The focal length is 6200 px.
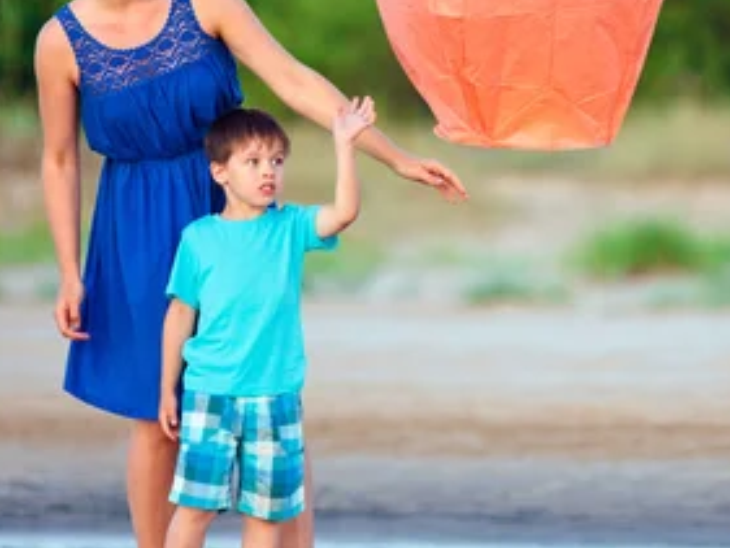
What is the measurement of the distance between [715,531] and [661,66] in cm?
3152

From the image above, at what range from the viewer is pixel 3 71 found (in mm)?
51903

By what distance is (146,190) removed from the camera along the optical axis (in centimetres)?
1298

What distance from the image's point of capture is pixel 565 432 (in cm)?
2256

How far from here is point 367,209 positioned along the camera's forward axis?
3982 cm

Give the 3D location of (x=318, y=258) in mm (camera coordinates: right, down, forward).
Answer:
(-260, -87, 34454)

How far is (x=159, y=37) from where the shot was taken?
12.8 metres

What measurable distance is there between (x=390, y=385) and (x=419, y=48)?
1258 centimetres

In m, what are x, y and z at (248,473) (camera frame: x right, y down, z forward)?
(-0.24, 0.41, 12.60)

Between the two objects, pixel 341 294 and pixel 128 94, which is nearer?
pixel 128 94

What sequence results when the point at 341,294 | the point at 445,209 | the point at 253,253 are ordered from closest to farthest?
the point at 253,253 < the point at 341,294 < the point at 445,209

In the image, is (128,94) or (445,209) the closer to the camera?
(128,94)

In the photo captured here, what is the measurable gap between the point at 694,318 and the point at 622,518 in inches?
447

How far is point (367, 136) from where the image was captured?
12.6m

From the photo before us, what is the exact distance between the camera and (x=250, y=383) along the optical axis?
40.9ft

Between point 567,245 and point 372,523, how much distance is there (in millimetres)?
19041

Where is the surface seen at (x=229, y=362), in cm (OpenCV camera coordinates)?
(-27, 18, 1245)

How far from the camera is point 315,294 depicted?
3199cm

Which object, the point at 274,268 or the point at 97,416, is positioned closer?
the point at 274,268

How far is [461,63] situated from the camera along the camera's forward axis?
1265 centimetres

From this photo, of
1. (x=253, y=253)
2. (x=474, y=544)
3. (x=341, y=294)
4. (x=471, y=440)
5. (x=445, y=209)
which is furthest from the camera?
(x=445, y=209)

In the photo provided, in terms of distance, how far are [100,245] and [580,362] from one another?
1368 cm

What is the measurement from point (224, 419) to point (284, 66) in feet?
2.67
